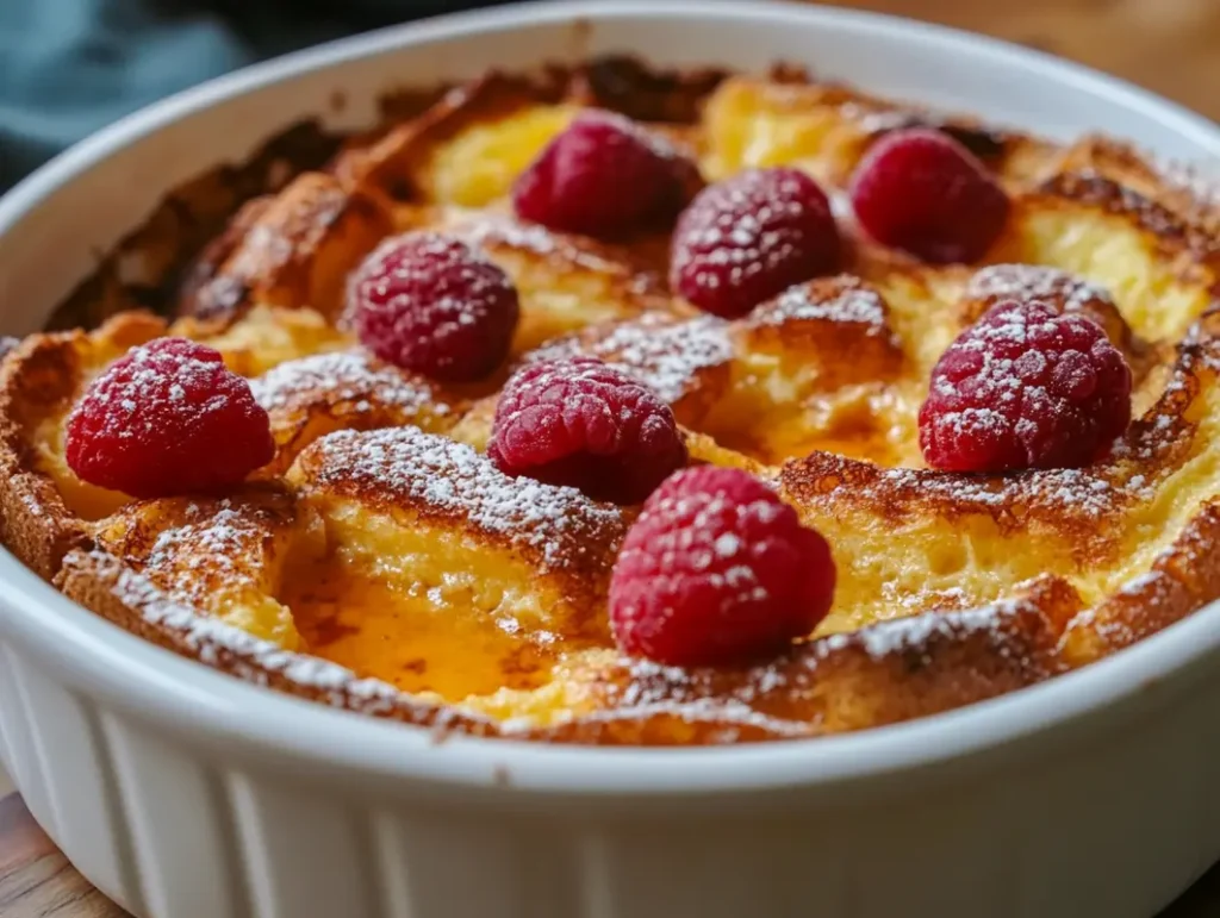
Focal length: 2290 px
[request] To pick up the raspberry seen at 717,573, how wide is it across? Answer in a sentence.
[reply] It measures about 2 cm.
